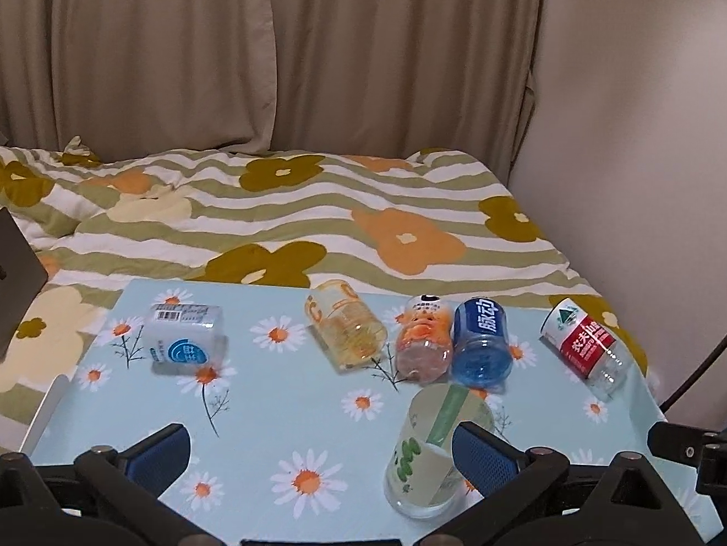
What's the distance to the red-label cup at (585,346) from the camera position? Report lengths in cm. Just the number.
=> 41.5
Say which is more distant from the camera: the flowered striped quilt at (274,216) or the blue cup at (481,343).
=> flowered striped quilt
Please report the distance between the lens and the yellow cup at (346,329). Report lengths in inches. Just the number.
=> 15.7
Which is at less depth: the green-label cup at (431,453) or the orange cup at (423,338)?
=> green-label cup
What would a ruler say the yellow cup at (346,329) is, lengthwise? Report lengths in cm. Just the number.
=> 10.0
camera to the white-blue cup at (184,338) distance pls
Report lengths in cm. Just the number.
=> 37.5
